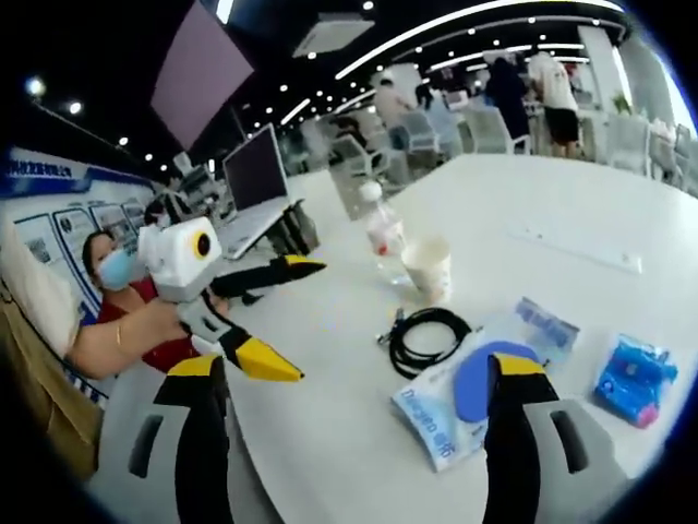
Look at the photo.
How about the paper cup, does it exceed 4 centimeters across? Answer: Yes.
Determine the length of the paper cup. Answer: Around 8.6 centimeters long.
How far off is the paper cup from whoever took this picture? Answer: Depth: 33.6 centimeters.
